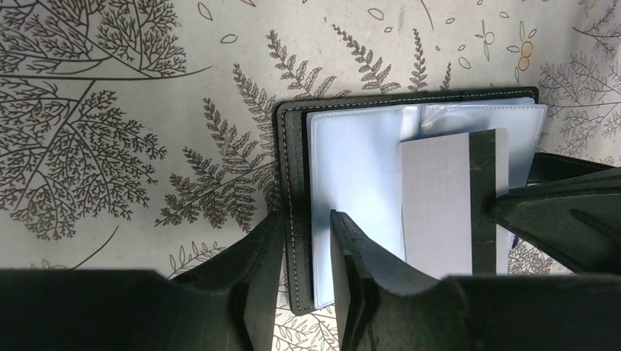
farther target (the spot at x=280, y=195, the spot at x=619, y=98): the spot at x=619, y=98
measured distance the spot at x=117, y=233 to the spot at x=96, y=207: 0.013 m
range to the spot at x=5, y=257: 0.115 m
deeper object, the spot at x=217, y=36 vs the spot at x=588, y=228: the spot at x=588, y=228
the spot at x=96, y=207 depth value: 0.122 m
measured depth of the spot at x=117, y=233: 0.127 m
